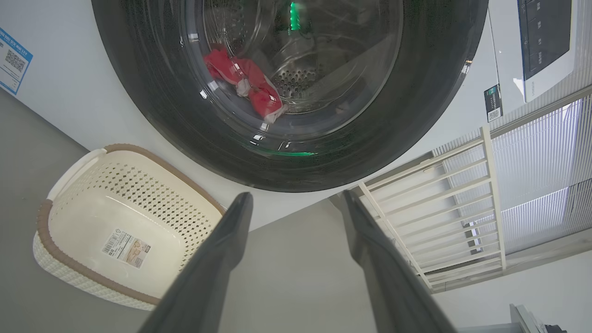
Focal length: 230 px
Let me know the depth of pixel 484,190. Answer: 1563 millimeters or so.
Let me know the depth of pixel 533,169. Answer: 1549 millimeters or so.
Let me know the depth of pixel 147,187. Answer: 456 millimeters or so.
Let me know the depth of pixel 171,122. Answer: 350 millimeters or so.
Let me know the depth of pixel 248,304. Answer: 613 millimeters or so.
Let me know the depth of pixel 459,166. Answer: 1463 millimeters or so.
